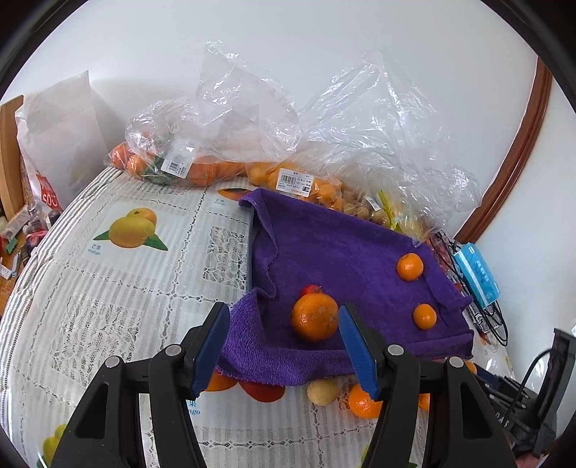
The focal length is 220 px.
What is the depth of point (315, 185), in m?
0.340
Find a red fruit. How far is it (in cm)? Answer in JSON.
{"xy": [313, 286], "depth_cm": 20.8}
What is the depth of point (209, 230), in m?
0.239
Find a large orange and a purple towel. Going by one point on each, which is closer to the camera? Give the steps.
Large orange: pixel (315, 312), depth ≈ 16.5 cm
Purple towel: pixel (302, 244), depth ≈ 27.7 cm
Compare the depths: 16.5 < 27.7
Answer: large orange
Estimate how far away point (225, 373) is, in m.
0.138
